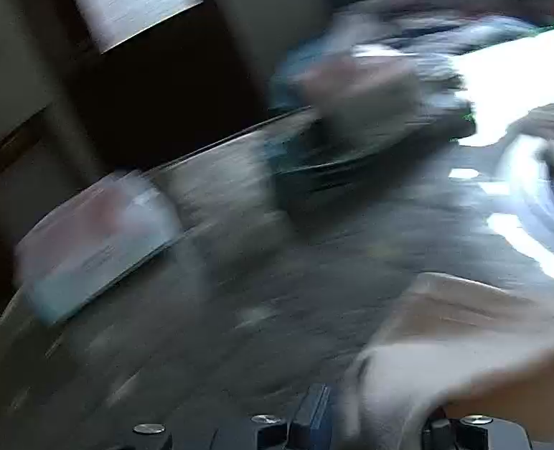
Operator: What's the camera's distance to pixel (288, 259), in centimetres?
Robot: 32.0 centimetres or so.
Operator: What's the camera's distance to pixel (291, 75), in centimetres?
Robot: 143.1 centimetres or so.
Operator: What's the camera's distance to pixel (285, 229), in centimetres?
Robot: 35.8 centimetres or so.
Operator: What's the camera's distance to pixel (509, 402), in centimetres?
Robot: 14.5 centimetres or so.
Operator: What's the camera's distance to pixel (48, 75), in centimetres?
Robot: 220.3 centimetres or so.
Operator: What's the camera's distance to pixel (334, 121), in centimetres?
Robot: 42.2 centimetres or so.
